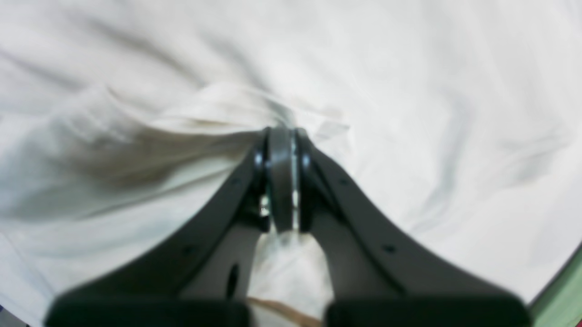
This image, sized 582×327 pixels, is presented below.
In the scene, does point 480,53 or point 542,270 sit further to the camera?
point 542,270

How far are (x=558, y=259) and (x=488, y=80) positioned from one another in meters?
0.186

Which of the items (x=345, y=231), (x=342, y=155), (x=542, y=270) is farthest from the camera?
(x=542, y=270)

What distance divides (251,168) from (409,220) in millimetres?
110

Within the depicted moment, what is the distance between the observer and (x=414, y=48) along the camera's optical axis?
0.382 ft

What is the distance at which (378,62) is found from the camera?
0.376 feet

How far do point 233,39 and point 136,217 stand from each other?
9.2 centimetres

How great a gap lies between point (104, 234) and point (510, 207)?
24.6 cm

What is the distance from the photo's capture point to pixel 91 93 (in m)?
0.092

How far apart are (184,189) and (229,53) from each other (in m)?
0.063

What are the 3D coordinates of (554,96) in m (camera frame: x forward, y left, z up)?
(0.144, -0.155, 0.040)

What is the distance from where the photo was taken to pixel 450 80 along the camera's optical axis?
0.414 ft

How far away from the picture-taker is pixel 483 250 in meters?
0.180

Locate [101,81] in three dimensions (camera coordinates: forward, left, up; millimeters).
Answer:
(91, 70, 31)

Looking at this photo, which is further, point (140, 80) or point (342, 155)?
point (342, 155)

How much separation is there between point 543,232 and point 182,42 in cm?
27.0

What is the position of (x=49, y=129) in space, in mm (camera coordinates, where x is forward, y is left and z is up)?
(93, 92, 13)

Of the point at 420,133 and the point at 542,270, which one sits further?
the point at 542,270

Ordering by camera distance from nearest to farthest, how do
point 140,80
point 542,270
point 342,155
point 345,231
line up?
point 345,231, point 140,80, point 342,155, point 542,270

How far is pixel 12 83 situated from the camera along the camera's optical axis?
3.38 inches

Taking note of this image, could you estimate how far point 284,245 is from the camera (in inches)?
5.52

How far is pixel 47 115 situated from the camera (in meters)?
0.092

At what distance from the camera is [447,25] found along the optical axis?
116mm
